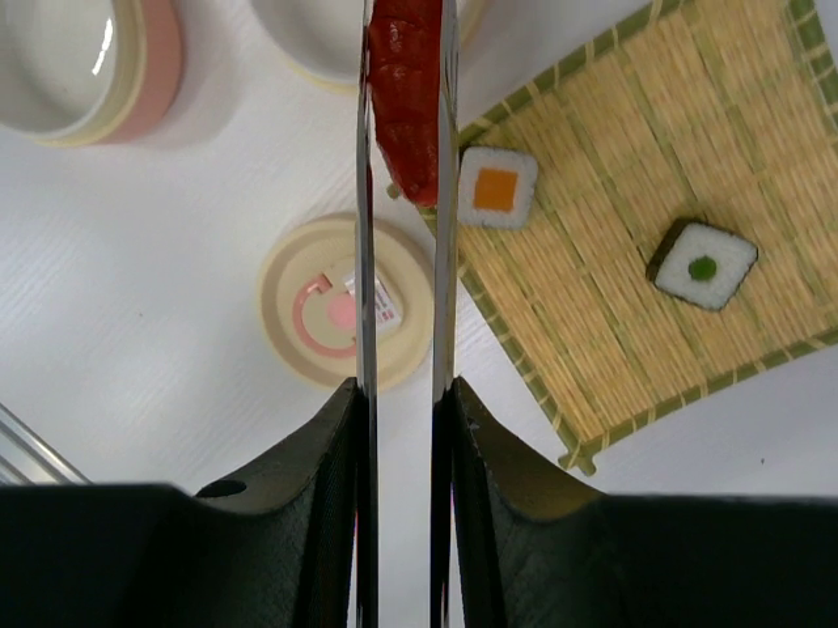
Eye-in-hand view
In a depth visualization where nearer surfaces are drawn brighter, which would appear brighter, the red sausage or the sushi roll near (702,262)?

The red sausage.

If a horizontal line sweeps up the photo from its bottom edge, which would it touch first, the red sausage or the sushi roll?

The sushi roll.

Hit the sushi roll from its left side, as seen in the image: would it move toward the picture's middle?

No.

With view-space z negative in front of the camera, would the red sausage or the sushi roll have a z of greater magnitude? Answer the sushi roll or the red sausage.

The sushi roll.

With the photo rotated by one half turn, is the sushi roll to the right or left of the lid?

Left.

